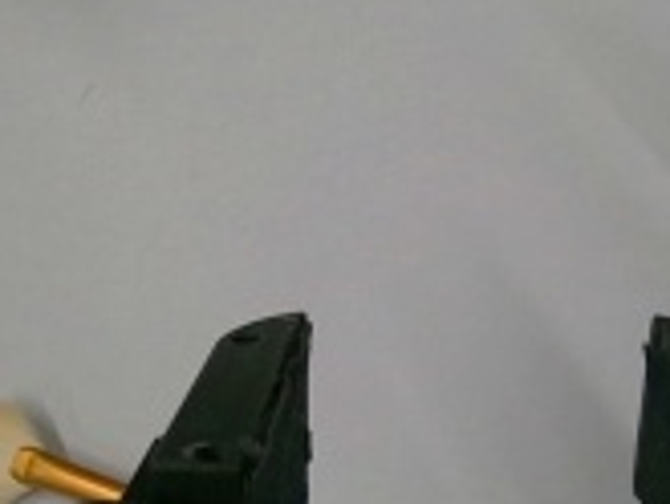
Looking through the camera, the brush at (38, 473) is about 0.20 metres away.
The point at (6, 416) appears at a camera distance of 0.21 metres.
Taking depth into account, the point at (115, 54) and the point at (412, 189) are 0.12 metres apart.
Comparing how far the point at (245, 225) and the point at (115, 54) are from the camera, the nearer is the point at (245, 225).
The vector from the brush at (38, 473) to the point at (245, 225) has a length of 0.08 metres.
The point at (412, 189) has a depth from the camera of 0.22 metres.
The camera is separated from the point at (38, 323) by 0.24 metres.
